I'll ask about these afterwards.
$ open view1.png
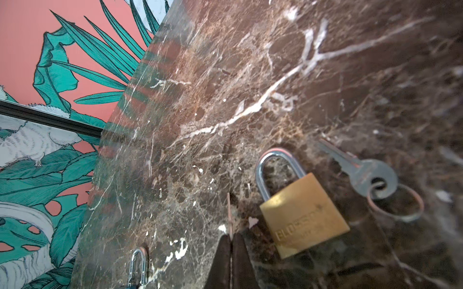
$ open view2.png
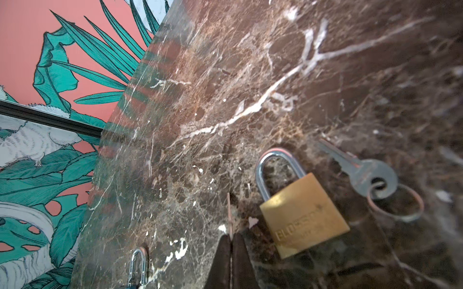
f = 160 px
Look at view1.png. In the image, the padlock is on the right.
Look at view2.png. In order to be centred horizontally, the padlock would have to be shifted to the left.
